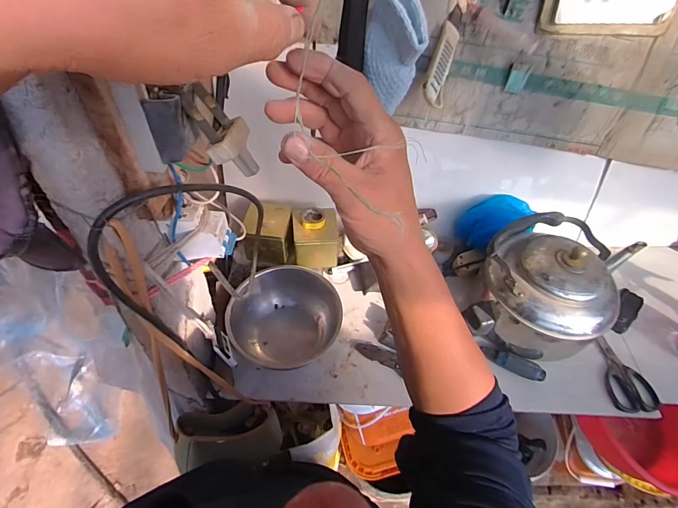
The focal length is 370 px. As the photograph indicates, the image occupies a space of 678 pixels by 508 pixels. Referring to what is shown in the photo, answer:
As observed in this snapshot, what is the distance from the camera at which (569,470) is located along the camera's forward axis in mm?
1183

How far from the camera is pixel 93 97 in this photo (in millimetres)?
270

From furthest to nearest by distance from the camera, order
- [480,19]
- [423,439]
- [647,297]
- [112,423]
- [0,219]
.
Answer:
[112,423]
[647,297]
[480,19]
[423,439]
[0,219]

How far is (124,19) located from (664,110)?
2.992 ft

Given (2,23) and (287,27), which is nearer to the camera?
(2,23)

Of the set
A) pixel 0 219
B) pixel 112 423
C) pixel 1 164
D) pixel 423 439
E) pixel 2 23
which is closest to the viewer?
pixel 2 23

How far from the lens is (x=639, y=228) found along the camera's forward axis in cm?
86.2

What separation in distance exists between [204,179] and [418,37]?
1.873 ft

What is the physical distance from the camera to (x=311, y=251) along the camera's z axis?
2.346ft

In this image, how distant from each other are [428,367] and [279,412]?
2.566 feet

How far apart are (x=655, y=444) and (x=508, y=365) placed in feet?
2.157

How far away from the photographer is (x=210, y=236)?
42.4 centimetres

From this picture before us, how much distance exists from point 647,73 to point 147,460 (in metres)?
1.879

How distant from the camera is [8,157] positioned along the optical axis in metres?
0.272

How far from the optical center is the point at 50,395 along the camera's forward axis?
4.779 ft

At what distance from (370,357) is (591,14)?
2.321 ft

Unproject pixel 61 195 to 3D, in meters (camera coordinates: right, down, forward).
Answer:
(-0.240, -0.051, 0.317)

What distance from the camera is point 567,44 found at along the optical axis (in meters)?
0.651

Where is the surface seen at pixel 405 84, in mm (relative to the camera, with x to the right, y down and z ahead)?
(71, -180, 388)

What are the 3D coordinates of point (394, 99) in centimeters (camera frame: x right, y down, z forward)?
(6.1, -16.9, 40.0)

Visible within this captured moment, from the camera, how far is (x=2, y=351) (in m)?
1.503

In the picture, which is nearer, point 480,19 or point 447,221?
point 480,19

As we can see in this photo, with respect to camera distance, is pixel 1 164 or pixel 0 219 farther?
pixel 0 219
